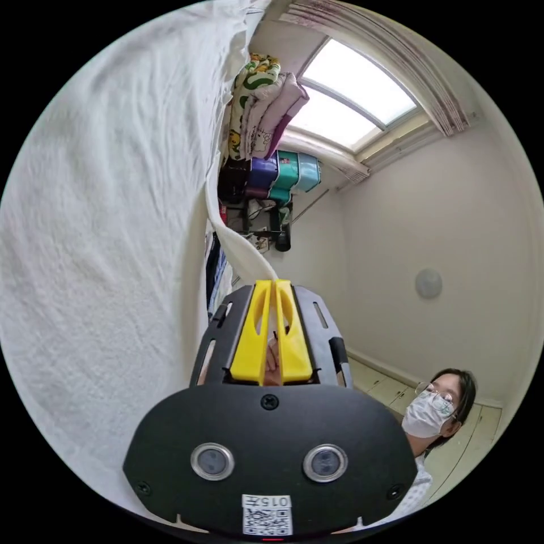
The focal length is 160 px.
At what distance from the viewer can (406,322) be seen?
2203mm

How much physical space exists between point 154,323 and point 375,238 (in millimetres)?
3476

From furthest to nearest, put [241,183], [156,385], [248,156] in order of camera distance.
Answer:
[241,183]
[248,156]
[156,385]

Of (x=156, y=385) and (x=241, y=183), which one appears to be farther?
(x=241, y=183)

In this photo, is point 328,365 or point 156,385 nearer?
point 328,365

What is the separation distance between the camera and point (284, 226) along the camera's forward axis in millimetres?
2782

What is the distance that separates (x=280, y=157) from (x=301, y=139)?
17.85 inches

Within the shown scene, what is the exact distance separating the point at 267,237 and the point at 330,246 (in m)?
1.538

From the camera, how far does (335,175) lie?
2.793 meters

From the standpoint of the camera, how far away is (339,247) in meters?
3.506

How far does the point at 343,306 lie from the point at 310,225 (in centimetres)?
204.3

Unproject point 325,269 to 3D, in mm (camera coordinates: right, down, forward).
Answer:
(1171, -162, 3416)

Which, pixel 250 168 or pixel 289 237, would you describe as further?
pixel 289 237

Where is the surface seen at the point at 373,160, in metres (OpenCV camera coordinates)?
(1.887, -2.193, 2.150)

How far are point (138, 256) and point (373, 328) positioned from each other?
12.365 ft

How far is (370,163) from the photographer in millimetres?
2265

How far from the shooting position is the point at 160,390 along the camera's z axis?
0.114 m

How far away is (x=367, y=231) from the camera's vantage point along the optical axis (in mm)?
2896

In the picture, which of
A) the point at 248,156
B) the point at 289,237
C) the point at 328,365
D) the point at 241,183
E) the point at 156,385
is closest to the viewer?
the point at 328,365

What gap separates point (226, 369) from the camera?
0.063 metres

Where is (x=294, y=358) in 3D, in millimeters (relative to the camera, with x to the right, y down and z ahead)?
(10, 38, 68)

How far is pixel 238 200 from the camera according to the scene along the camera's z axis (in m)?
2.575

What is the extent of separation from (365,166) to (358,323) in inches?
133.98
